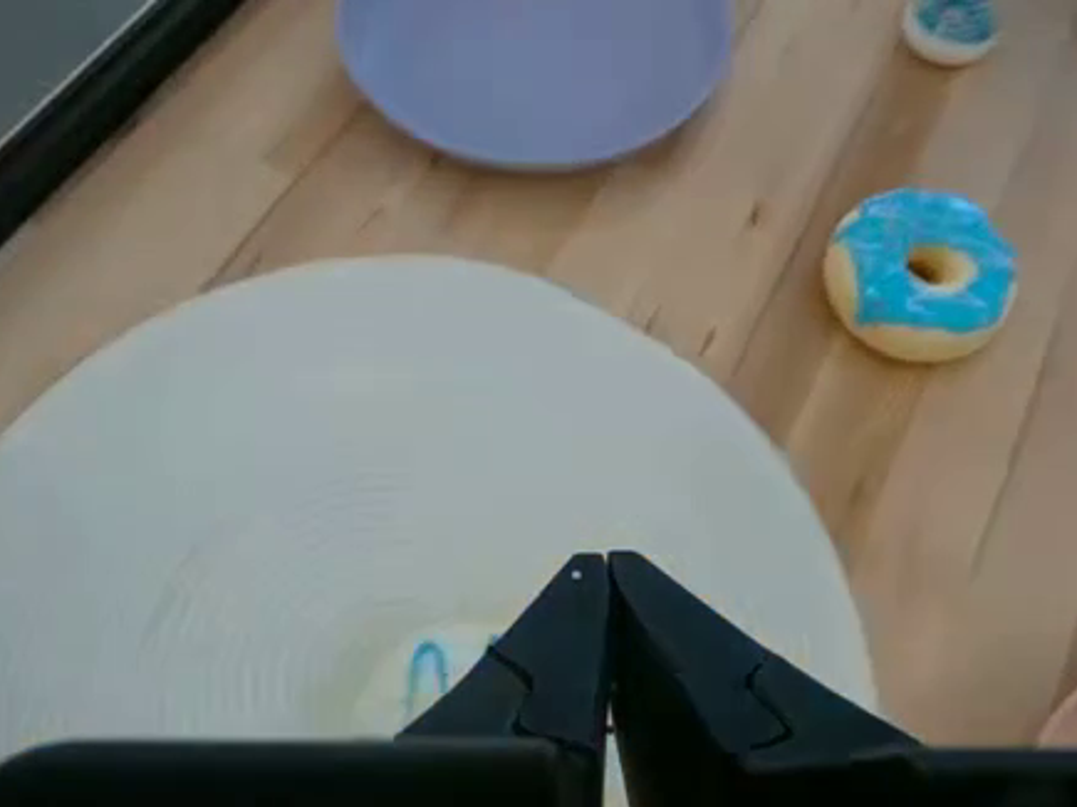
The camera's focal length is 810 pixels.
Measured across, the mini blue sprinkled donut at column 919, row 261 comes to 8 cm.
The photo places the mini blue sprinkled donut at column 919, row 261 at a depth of 36 cm.
